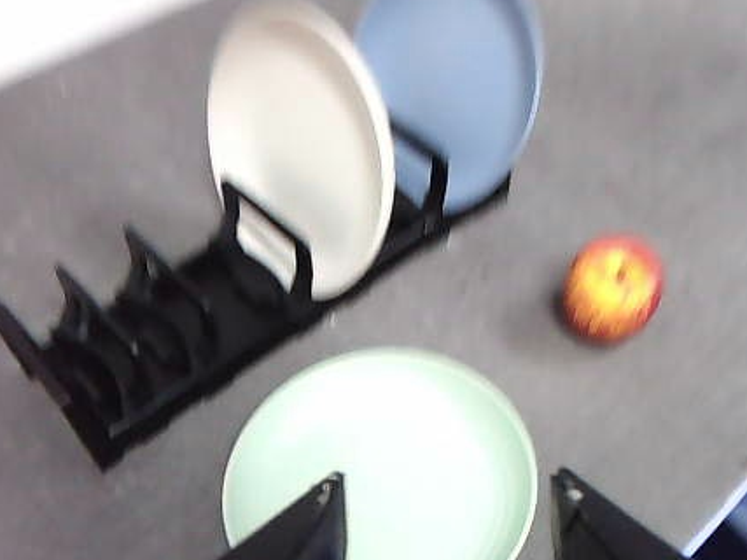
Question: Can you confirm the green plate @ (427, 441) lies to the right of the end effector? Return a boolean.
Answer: False

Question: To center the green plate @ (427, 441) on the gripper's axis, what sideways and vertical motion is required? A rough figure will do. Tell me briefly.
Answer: Go 2 centimetres to the left and 19 centimetres down.

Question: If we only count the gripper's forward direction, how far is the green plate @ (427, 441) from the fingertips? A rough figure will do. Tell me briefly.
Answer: Around 37 centimetres to go.

